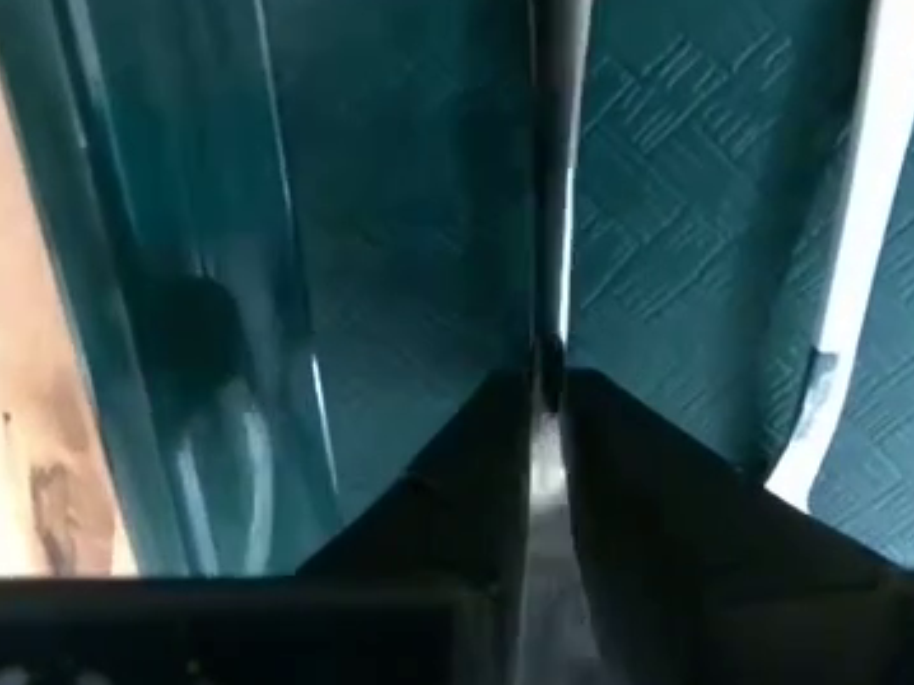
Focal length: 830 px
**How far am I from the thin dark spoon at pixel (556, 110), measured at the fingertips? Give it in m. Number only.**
0.038

